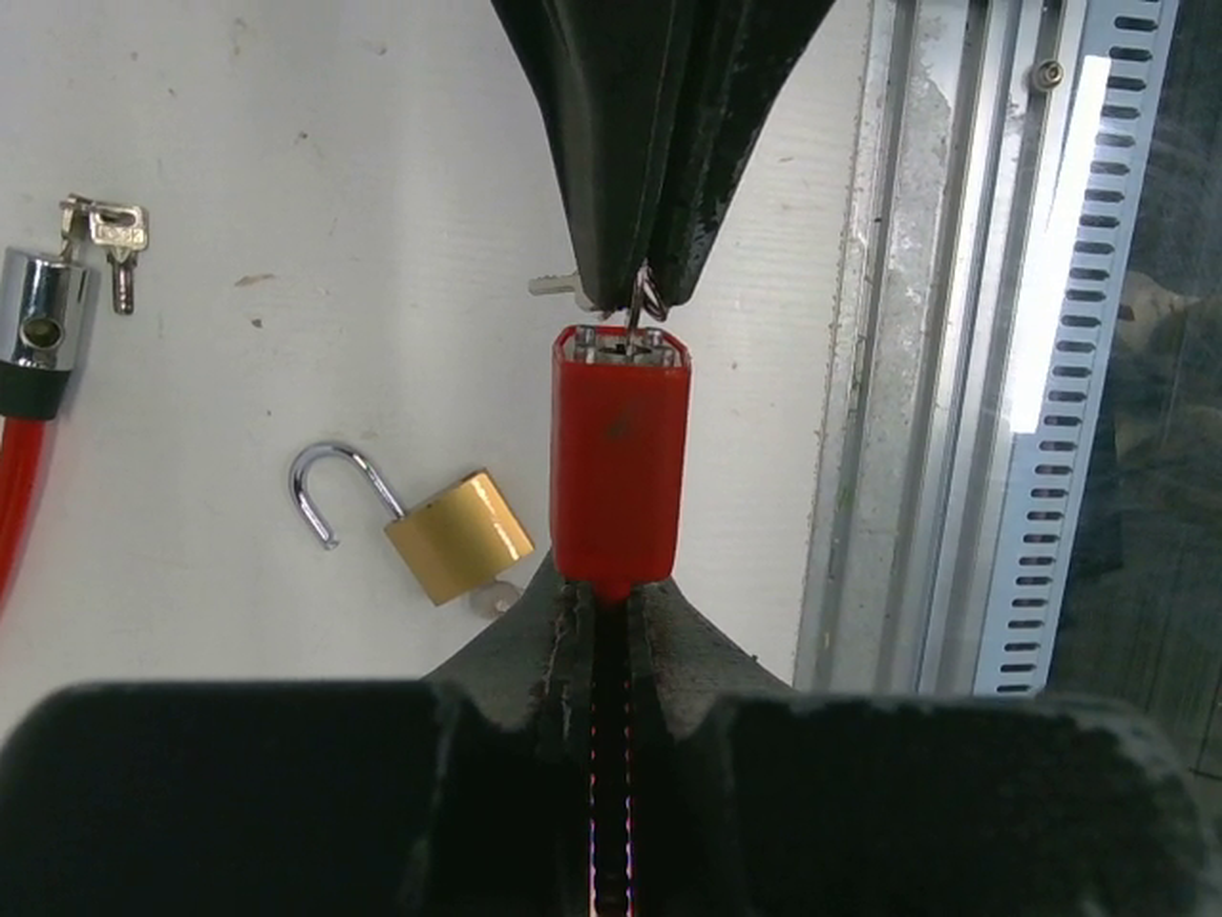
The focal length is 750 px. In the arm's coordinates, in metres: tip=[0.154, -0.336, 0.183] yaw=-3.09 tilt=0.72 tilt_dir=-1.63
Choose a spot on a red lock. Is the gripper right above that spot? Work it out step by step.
Red lock: pixel (621, 386)
Going straight down, the gripper lands at: (578, 444)
Error right in the image ~ -0.003 m
Error up in the image ~ 0.036 m
Image right, in the arm's axes = (cos(yaw), sin(yaw)) = (cos(-3.09), sin(-3.09)) = (-0.999, -0.052)
Image up, in the arm's axes = (-sin(yaw), cos(yaw)) = (0.052, -0.999)
Move = error right * image right + error up * image up = -0.003 * (-0.999, -0.052) + 0.036 * (0.052, -0.999) = (0.005, -0.036) m
New position = tip + move = (0.154, -0.336) + (0.005, -0.036) = (0.159, -0.372) m
Distance to move = sqrt(0.005**2 + (-0.036)**2) = 0.036 m
Lined up (within 0.02 m)? 0.036 >= 0.02, so no
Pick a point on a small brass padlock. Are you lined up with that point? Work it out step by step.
Small brass padlock: pixel (461, 539)
Going straight down, the gripper lands at: (578, 444)
Error right in the image ~ -0.049 m
Error up in the image ~ -0.037 m
Image right, in the arm's axes = (cos(yaw), sin(yaw)) = (cos(-3.09), sin(-3.09)) = (-0.999, -0.052)
Image up, in the arm's axes = (-sin(yaw), cos(yaw)) = (0.052, -0.999)
Move = error right * image right + error up * image up = -0.049 * (-0.999, -0.052) + (-0.037) * (0.052, -0.999) = (0.047, 0.040) m
New position = tip + move = (0.154, -0.336) + (0.047, 0.040) = (0.201, -0.296) m
Distance to move = sqrt(0.047**2 + 0.040**2) = 0.062 m
Lined up (within 0.02 m)? 0.062 >= 0.02, so no
